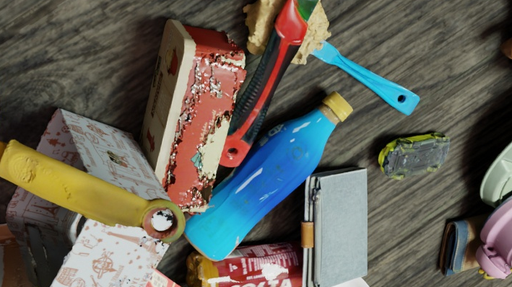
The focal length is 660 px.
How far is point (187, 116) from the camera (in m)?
0.586
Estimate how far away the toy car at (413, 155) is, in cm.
79.2
